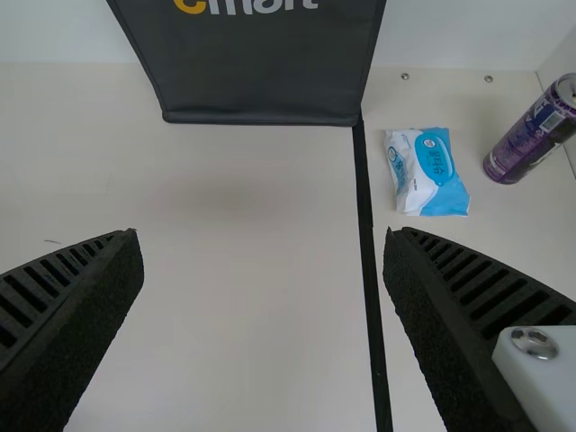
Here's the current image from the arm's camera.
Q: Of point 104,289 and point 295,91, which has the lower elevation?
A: point 295,91
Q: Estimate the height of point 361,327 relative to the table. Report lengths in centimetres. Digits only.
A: 0.0
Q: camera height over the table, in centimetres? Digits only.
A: 43.3
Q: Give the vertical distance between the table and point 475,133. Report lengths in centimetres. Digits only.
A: 0.0
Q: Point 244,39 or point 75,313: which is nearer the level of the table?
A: point 244,39
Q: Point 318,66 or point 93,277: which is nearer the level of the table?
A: point 318,66
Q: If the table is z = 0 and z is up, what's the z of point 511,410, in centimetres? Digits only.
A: 37.0
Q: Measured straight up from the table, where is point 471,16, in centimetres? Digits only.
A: 9.1
